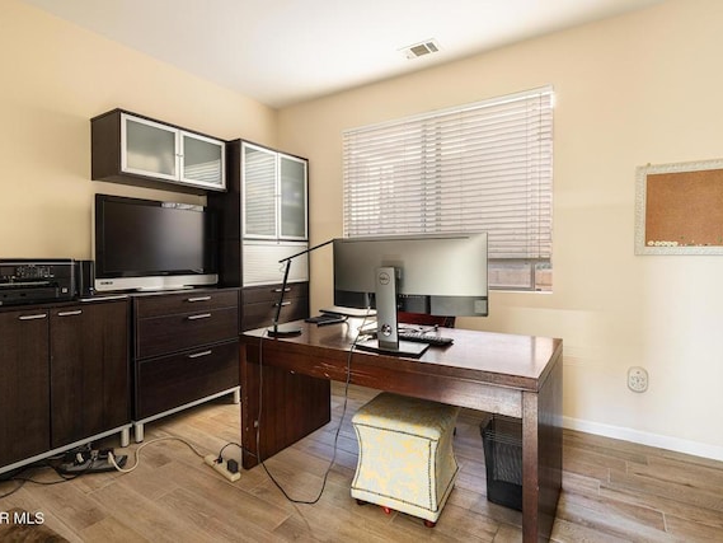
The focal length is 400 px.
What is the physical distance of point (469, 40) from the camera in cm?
278

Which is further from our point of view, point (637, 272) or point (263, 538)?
point (637, 272)

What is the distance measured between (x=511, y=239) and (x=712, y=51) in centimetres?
150

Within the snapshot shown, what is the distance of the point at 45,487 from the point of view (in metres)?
1.98

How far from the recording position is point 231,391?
10.2 ft

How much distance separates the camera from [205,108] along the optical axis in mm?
3405

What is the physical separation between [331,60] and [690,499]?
3.48 meters

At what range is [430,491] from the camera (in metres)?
1.68

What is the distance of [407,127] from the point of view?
11.0ft

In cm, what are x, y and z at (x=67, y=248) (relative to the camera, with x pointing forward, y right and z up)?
(257, -191, 15)

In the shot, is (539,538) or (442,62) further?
(442,62)

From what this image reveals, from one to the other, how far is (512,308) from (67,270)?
282cm

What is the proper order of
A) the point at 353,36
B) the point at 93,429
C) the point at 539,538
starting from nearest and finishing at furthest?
1. the point at 539,538
2. the point at 93,429
3. the point at 353,36

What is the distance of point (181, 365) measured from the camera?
8.85 ft

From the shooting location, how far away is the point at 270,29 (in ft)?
8.75

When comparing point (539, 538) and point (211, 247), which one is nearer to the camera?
point (539, 538)

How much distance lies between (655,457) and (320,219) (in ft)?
9.91

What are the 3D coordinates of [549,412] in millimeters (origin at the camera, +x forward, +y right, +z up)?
(1600, 757, -568)

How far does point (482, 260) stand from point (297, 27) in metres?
2.08

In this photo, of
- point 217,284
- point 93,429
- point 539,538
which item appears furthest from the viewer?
point 217,284

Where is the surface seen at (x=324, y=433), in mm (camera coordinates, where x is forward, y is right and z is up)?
(2592, -242, -1057)

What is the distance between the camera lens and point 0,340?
192cm

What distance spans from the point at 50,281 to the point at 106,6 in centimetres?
169
